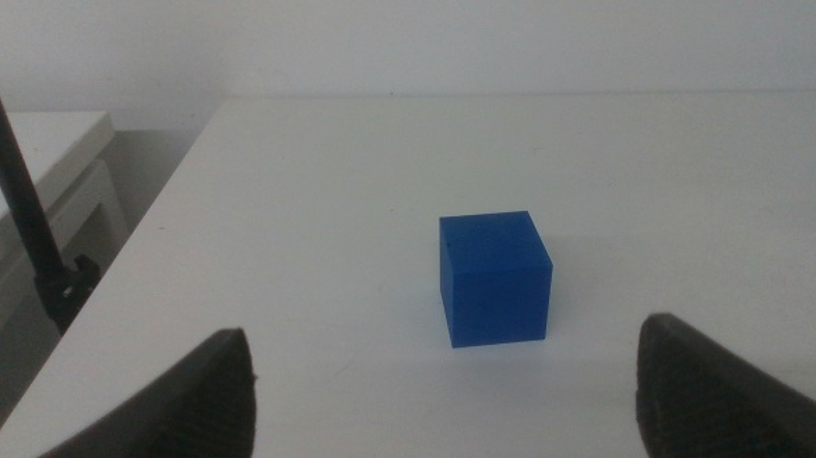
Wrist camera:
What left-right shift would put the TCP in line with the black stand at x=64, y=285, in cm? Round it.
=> left 27 centimetres
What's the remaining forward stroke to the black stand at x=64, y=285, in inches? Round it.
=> approx. 12 inches
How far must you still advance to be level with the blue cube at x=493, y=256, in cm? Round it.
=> approx. 19 centimetres
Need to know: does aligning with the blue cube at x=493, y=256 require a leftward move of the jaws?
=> no
